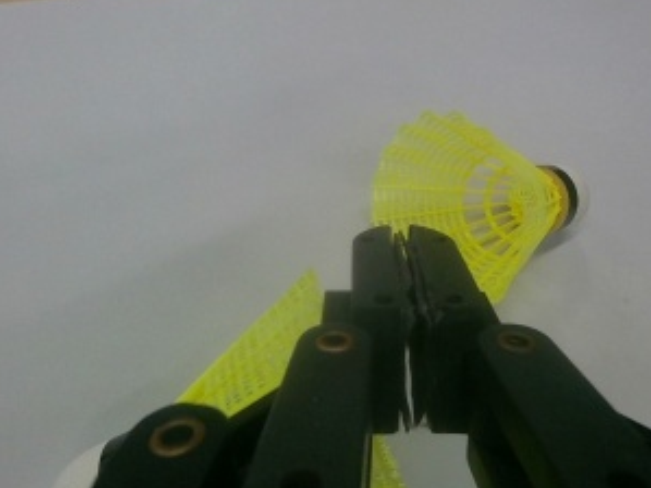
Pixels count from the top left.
The range from the camera to the surface at (325, 131) is 7.8 in.
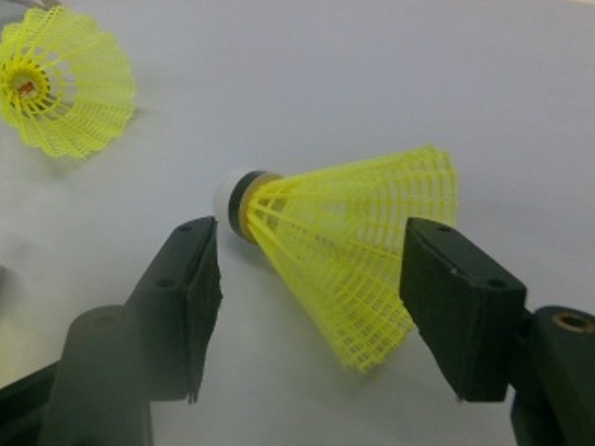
The range from the camera to the surface at (28, 283) is 6.1 in.
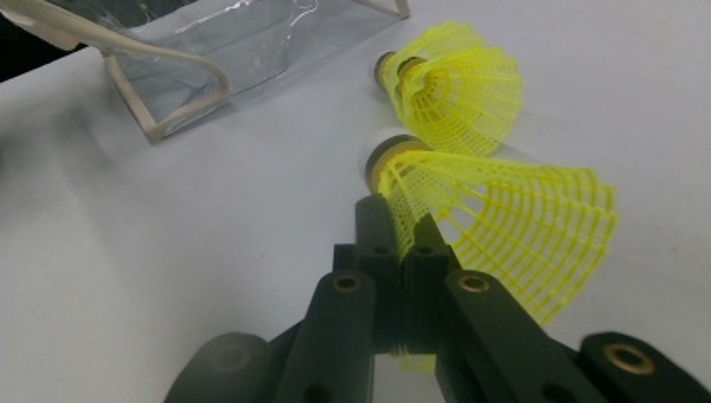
The range from the camera to the surface at (202, 291) is 7.0 in.
